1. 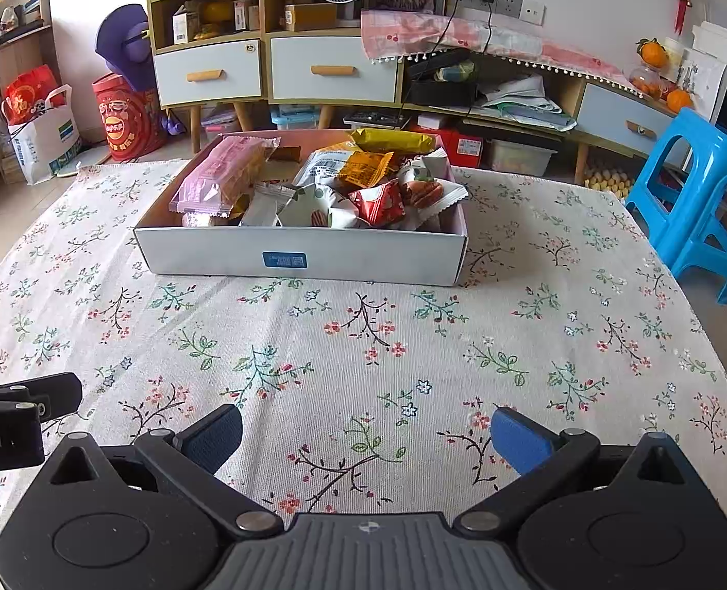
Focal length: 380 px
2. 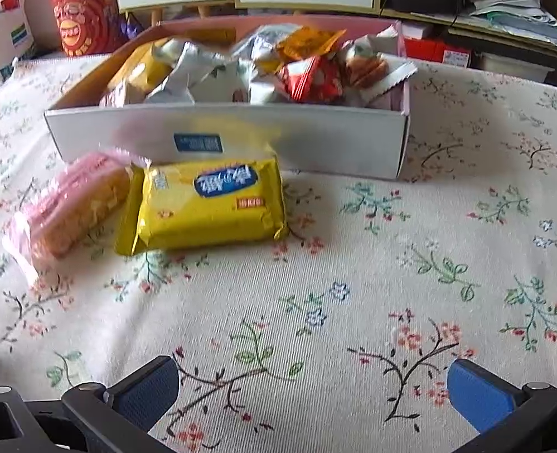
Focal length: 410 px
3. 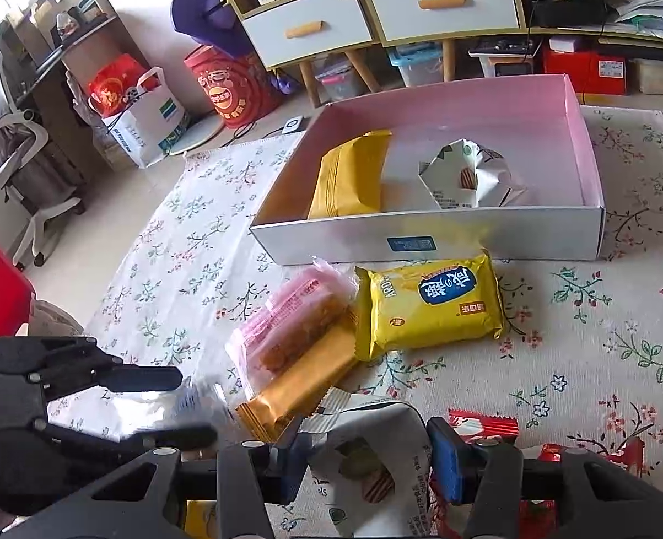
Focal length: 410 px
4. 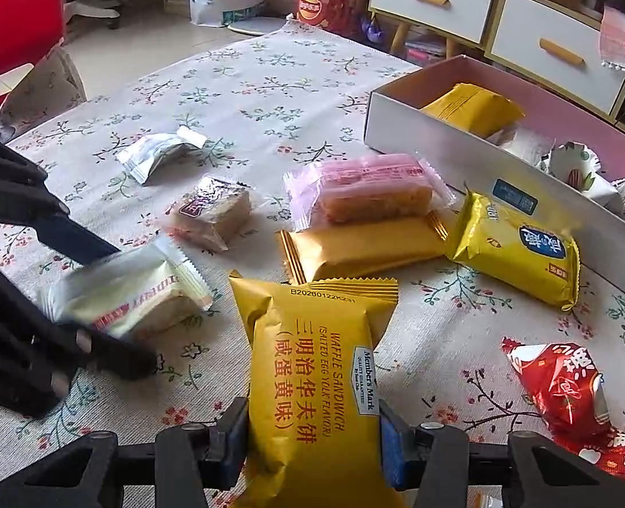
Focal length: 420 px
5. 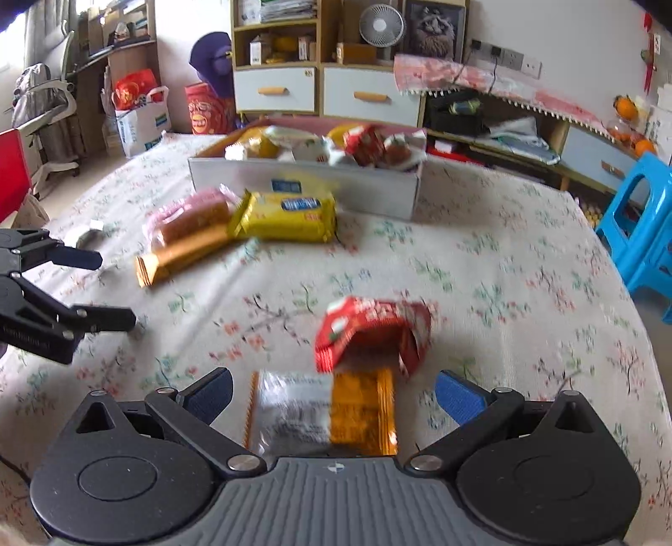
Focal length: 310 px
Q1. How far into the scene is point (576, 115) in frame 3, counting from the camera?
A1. about 272 mm

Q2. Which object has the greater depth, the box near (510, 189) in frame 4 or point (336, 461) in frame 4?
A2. the box near (510, 189) in frame 4

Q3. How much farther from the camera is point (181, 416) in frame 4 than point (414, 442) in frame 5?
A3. 21 mm

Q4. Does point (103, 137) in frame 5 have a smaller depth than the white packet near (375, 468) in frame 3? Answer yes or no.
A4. no

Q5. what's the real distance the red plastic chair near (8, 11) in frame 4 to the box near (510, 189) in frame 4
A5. about 606 mm

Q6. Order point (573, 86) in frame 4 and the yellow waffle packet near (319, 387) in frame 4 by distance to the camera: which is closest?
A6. the yellow waffle packet near (319, 387) in frame 4

